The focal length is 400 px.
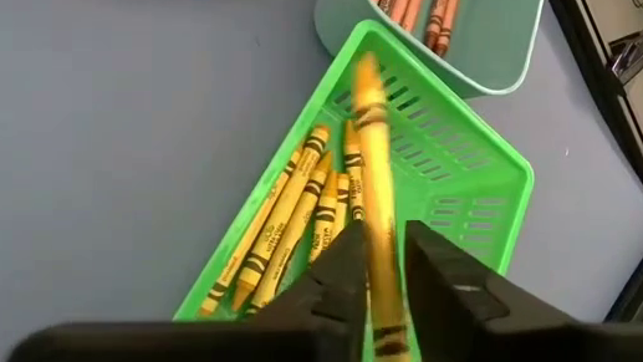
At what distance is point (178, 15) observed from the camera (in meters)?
0.181

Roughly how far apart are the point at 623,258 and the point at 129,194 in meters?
0.343

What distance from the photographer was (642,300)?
289 mm

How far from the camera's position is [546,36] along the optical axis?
29.7 centimetres

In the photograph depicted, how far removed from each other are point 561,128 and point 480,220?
5.92 inches

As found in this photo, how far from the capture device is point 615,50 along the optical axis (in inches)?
12.63

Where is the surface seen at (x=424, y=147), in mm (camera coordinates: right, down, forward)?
(52, -17, 202)

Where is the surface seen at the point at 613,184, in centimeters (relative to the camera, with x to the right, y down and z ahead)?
(23.4, 0.3, 30.7)

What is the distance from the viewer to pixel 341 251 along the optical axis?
0.274 ft

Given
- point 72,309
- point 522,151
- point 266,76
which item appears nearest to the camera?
point 72,309

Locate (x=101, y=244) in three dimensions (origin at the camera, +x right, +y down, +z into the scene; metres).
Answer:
(-0.082, 0.024, 0.158)

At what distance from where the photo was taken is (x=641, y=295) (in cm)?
29.2

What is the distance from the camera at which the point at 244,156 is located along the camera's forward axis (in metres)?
0.185

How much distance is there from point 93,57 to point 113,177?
0.157ft

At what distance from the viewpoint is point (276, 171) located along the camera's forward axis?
0.431ft

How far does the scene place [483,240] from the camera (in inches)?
7.34

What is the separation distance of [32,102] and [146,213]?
0.056 m

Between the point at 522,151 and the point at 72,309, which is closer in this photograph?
the point at 72,309

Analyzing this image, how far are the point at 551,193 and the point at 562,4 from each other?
0.153m

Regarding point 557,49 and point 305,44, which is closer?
point 305,44

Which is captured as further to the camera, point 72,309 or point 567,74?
point 567,74

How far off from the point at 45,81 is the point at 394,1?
0.564 feet

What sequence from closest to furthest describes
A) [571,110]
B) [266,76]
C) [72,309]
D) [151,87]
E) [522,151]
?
[72,309] < [151,87] < [266,76] < [522,151] < [571,110]
